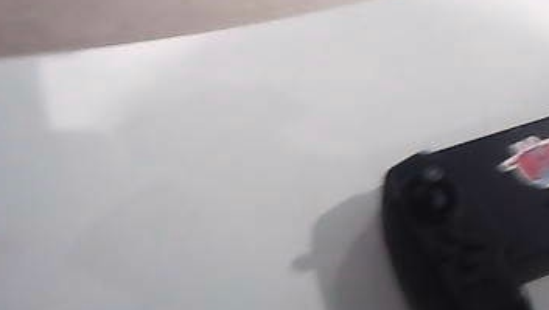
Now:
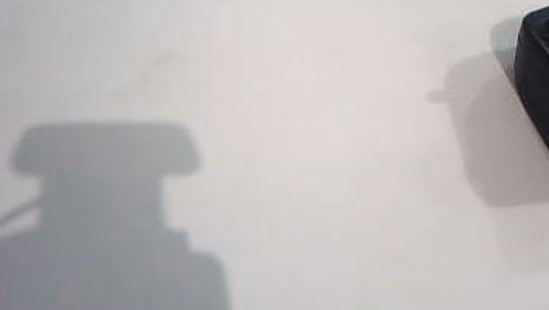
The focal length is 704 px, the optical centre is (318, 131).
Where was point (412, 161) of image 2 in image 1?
out of view
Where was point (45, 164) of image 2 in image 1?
out of view
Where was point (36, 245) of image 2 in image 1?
out of view
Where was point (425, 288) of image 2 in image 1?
out of view
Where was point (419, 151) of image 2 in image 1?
out of view
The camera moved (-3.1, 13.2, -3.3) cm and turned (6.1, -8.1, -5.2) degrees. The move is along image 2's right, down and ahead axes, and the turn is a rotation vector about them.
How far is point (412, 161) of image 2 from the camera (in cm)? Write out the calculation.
Same point in image 1: out of view, so can't triangulate
Depth ≈ 37.0 cm
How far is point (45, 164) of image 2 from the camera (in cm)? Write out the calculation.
Same point in image 1: out of view, so can't triangulate
Depth ≈ 36.4 cm
